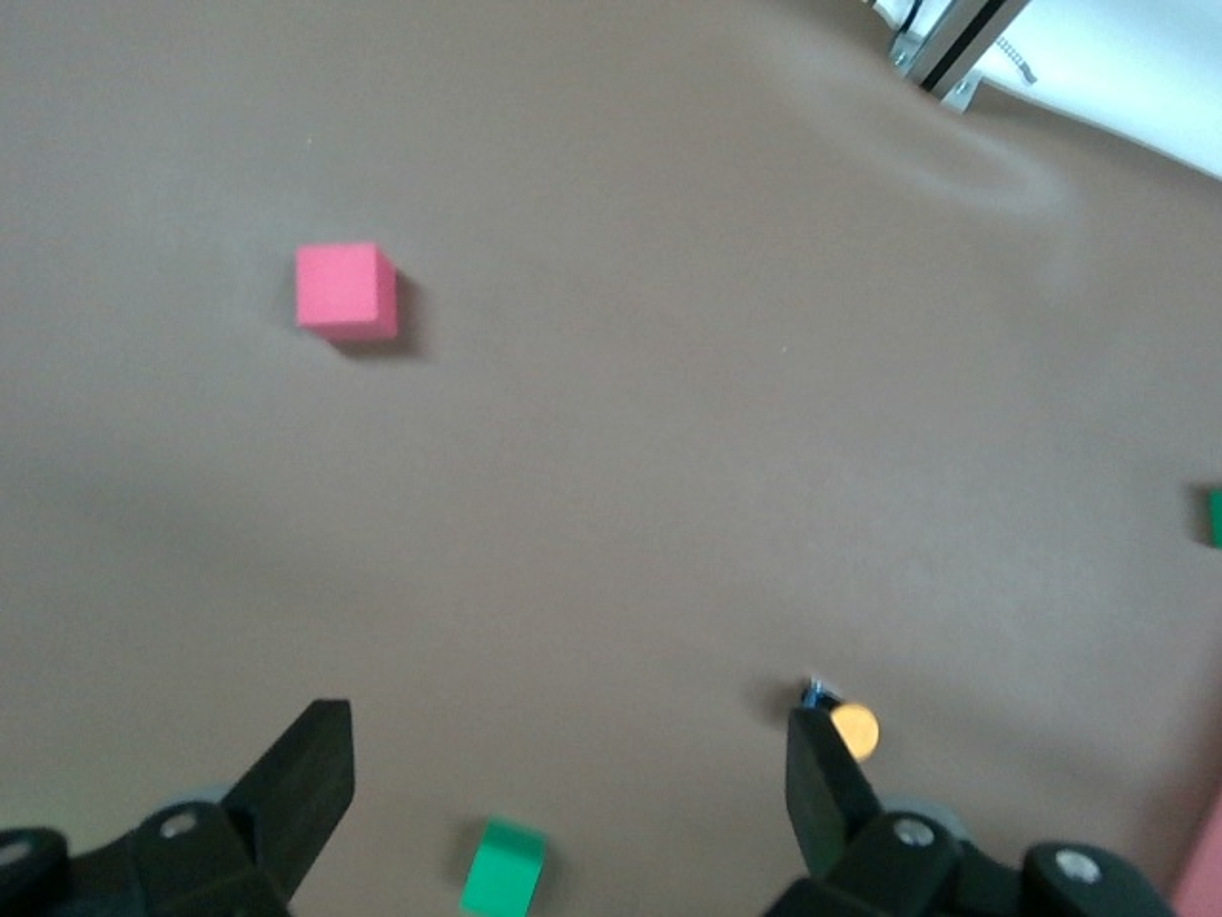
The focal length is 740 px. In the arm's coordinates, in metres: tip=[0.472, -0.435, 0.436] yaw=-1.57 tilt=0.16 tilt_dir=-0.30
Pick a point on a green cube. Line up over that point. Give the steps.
Green cube: at (506, 868)
Where the gripper would land: (581, 576)
Gap right in the picture ≈ -0.058 m
Gap up in the picture ≈ -0.209 m
Picture right, in the arm's axes = (cos(yaw), sin(yaw)) = (cos(-1.57), sin(-1.57)) = (0.001, -1.000)
Picture up, in the arm's axes = (-sin(yaw), cos(yaw)) = (1.000, 0.001)
Move = gap right × picture right + gap up × picture up = -0.058 × (0.001, -1.000) + (-0.209) × (1.000, 0.001) = (-0.209, 0.058) m
Goal = tip + move = (0.472, -0.435) + (-0.209, 0.058) = (0.263, -0.377) m
Length of the move = √((-0.209)² + 0.058²) = 0.217 m
Lined up to begin with (within 0.02 m)? 0.217 ≥ 0.02, so no
